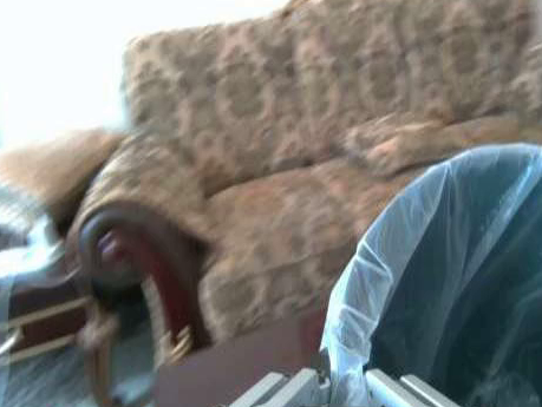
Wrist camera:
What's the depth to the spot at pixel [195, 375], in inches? 31.6 in
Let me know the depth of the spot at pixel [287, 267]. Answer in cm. 124.7 cm
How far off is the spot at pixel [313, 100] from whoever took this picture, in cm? 178.2 cm
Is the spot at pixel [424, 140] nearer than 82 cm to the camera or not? no
